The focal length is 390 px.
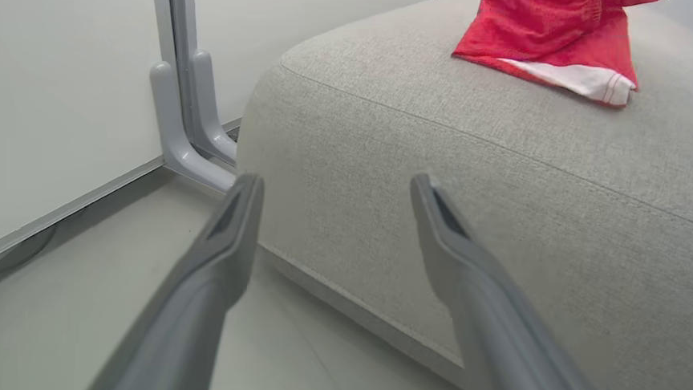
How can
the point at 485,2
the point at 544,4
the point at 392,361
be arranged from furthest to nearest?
the point at 392,361, the point at 485,2, the point at 544,4

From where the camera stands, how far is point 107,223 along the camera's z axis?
25.40 inches

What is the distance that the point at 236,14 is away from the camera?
2.209 ft

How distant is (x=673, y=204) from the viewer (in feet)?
0.850

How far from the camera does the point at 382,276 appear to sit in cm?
39.5

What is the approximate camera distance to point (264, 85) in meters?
0.409

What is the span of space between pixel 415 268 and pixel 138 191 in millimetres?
561

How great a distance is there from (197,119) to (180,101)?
0.158ft

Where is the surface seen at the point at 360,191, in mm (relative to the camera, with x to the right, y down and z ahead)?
(14, -4, 359)

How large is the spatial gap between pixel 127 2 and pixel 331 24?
529 millimetres

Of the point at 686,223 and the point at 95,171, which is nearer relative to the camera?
the point at 686,223

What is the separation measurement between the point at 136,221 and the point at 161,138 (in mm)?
143

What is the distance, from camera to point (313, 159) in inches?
14.77

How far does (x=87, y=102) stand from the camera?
519mm

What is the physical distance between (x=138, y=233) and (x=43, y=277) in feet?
0.444

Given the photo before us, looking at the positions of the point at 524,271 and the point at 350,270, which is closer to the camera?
the point at 524,271

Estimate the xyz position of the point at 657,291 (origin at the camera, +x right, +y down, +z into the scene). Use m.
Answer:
(0.209, 0.065, 0.262)

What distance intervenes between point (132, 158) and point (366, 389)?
0.487 metres

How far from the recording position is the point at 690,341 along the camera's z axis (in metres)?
0.260

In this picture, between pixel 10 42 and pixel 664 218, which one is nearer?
pixel 664 218

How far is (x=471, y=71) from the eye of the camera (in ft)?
1.156

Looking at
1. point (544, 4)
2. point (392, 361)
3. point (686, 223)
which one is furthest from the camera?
point (392, 361)

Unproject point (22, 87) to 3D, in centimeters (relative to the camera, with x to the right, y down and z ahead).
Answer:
(-38.0, -12.4, 44.1)
